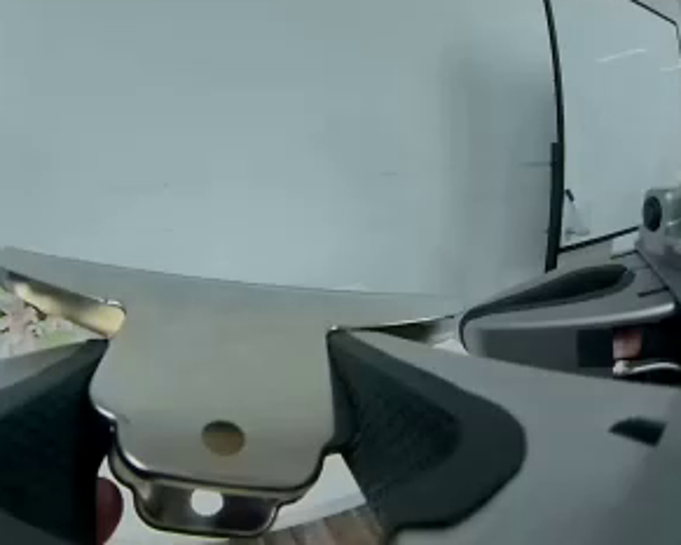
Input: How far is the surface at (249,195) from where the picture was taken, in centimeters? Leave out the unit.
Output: 89.7
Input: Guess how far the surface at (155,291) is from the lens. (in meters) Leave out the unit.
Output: 0.093
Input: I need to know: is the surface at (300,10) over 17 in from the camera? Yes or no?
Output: yes
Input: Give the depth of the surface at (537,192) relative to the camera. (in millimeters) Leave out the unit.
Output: 1511
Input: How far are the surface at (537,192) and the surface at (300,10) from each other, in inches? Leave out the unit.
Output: 48.2
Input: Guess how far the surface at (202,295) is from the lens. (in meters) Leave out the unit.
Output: 0.098
